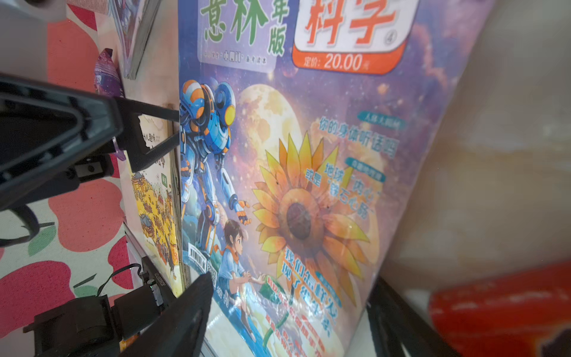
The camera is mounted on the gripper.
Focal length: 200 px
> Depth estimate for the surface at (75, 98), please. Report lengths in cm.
About 11.1 cm.
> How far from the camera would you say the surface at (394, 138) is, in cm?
Around 6.8 cm.
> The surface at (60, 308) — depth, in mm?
About 264 mm.
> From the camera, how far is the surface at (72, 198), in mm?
I'd estimate 491 mm.
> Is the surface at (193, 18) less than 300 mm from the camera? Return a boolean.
True
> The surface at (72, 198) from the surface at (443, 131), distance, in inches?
Straight line: 28.3 in.
